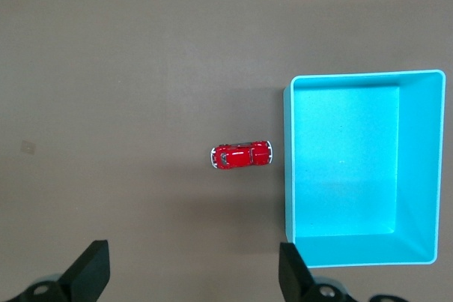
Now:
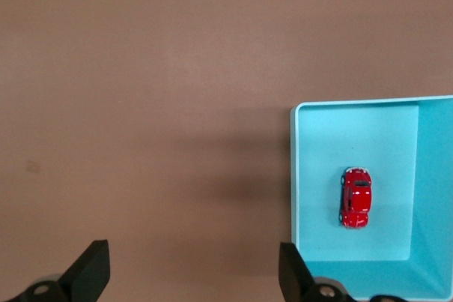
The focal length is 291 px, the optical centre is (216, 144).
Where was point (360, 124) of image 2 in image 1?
[348, 103]
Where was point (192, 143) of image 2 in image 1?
[189, 122]
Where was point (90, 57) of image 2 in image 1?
[91, 38]
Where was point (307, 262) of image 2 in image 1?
[301, 238]
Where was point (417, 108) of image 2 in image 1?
[398, 88]
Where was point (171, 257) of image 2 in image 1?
[167, 238]
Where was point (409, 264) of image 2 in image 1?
[396, 235]
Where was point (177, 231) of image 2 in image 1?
[173, 211]
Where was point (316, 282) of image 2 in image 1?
on the gripper
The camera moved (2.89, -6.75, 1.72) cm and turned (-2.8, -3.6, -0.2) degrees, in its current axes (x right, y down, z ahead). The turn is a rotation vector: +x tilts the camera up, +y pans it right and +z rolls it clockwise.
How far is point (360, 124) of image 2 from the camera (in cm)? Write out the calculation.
Match in image 1: (348, 103)
Lens distortion: small
Without the rotation = (348, 103) rotated by (2.8, 3.6, 0.2) degrees = (372, 87)
Shift in y = 87 - 124 = -37 px
Pixels from centre = 87 - 144 = -57 px
Depth = (focal length * move down - pixels from centre * move ahead) / shift = (291 * (-6.75) - (-57) * 1.72) / (-37) = (-1964.25 - (-98.04)) / (-37) = -1866.21 / (-37) = 50.4 cm
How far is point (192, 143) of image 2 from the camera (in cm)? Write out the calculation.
Match in image 1: (189, 122)
Lens distortion: small
Without the rotation = (189, 122) rotated by (2.8, 3.6, 0.2) degrees = (207, 108)
Shift in y = 108 - 143 = -35 px
Pixels from centre = 108 - 144 = -36 px
Depth = (focal length * move down - pixels from centre * move ahead) / shift = (291 * (-6.75) - (-36) * 1.72) / (-35) = (-1964.25 - (-61.92)) / (-35) = -1902.33 / (-35) = 54.4 cm
